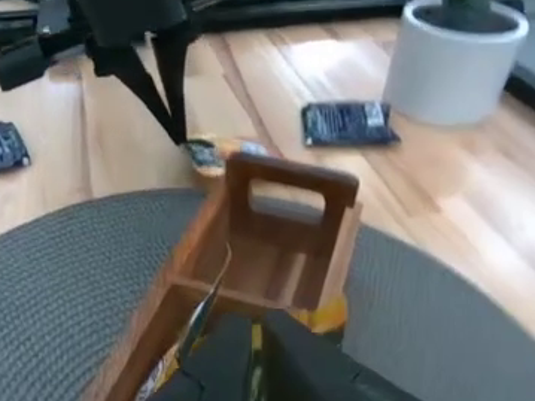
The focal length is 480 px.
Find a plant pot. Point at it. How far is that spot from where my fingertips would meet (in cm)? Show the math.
Where the fingertips would meet: at (259, 328), depth ≈ 10.9 cm
Plant pot: at (449, 70), depth ≈ 36.6 cm
Forward = object depth - fingertip depth = 36.6 - 10.9 = 25.7 cm
Right of the fingertips ≈ 17.0 cm
Down from the fingertips ≈ -15.2 cm
Distance = sqrt(forward^2 + right^2 + down^2) = sqrt(25.7^2 + 17.0^2 + (-15.2)^2) = 34.4 cm
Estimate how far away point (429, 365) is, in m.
0.238
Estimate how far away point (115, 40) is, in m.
0.248
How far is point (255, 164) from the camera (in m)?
0.253
